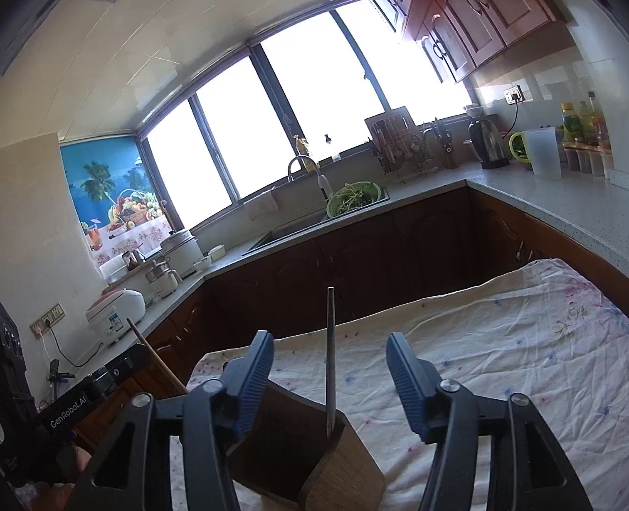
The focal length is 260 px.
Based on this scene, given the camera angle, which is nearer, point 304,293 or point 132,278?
point 304,293

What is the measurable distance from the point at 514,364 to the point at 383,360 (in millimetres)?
188

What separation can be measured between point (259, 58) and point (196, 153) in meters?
0.944

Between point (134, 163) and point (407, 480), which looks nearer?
point (407, 480)

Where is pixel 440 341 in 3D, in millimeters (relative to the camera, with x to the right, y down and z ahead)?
(178, 120, 317)

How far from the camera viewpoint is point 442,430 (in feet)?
0.189

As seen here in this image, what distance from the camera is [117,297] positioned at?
970 mm

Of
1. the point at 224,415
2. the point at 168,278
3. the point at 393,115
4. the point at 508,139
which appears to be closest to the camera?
the point at 224,415

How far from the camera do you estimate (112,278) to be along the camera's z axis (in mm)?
1285

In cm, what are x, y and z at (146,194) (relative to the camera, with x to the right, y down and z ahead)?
(-149.1, -56.3, 187.9)

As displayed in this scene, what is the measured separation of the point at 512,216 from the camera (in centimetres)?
57.9

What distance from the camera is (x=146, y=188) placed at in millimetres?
1886

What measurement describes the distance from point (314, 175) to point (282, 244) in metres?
0.609

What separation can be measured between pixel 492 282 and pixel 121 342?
1.363m

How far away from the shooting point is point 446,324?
336 mm

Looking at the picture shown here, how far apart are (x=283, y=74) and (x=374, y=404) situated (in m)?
2.019

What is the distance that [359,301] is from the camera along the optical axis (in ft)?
4.054

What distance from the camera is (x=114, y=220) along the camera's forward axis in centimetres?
149.9

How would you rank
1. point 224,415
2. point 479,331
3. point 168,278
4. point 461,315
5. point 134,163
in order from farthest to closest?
point 134,163, point 168,278, point 461,315, point 479,331, point 224,415

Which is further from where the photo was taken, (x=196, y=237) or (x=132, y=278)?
(x=196, y=237)

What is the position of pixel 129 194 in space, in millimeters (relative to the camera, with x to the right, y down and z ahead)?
(-1551, -531, 1692)

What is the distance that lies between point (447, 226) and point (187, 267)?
1565mm

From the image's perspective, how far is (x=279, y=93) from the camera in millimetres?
1597
